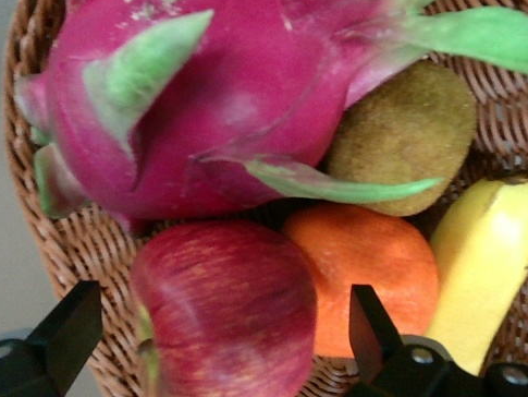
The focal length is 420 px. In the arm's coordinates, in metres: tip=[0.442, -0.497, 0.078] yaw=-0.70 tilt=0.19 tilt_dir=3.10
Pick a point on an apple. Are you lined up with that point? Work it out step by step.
Apple: at (222, 313)
Where the gripper would land: (226, 308)
Gap right in the image ≈ 0.007 m
Gap up in the image ≈ 0.021 m
Image right, in the arm's axes = (cos(yaw), sin(yaw)) = (cos(-0.70), sin(-0.70)) = (0.765, -0.644)
Image up, in the arm's axes = (-sin(yaw), cos(yaw)) = (0.644, 0.765)
Move = gap right × image right + gap up × image up = 0.007 × (0.765, -0.644) + 0.021 × (0.644, 0.765) = (0.019, 0.012) m
Goal = tip + move = (0.442, -0.497) + (0.019, 0.012) = (0.461, -0.485) m
Distance to move = √(0.019² + 0.012²) = 0.022 m
Lined up (within 0.02 m)? 0.022 ≥ 0.02, so no
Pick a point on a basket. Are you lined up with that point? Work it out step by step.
Basket: at (20, 142)
Where the gripper would land: (226, 308)
Gap right in the image ≈ -0.095 m
Gap up in the image ≈ 0.061 m
Image right, in the arm's axes = (cos(yaw), sin(yaw)) = (cos(-0.70), sin(-0.70)) = (0.765, -0.644)
Image up, in the arm's axes = (-sin(yaw), cos(yaw)) = (0.644, 0.765)
Move = gap right × image right + gap up × image up = -0.095 × (0.765, -0.644) + 0.061 × (0.644, 0.765) = (-0.033, 0.108) m
Goal = tip + move = (0.442, -0.497) + (-0.033, 0.108) = (0.409, -0.389) m
Distance to move = √((-0.033)² + 0.108²) = 0.113 m
Lined up (within 0.02 m)? 0.113 ≥ 0.02, so no
